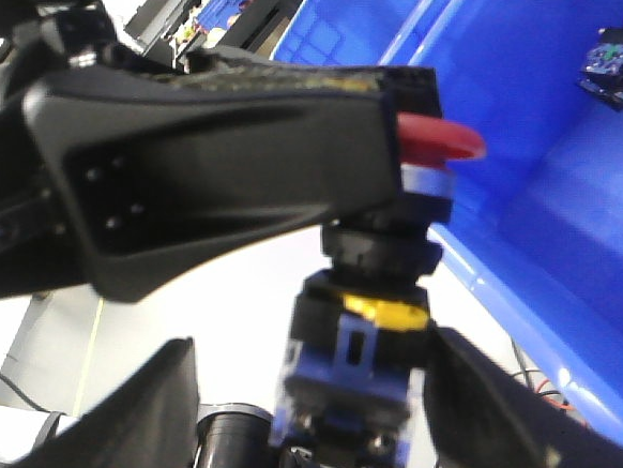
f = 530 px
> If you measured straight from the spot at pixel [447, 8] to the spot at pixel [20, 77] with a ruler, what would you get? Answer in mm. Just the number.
358
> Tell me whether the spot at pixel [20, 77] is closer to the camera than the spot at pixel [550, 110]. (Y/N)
Y
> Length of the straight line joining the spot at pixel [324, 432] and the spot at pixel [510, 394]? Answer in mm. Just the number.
43
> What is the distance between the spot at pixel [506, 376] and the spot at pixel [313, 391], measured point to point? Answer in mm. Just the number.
40
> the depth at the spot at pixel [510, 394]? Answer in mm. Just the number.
85
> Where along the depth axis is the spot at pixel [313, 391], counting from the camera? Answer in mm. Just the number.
112
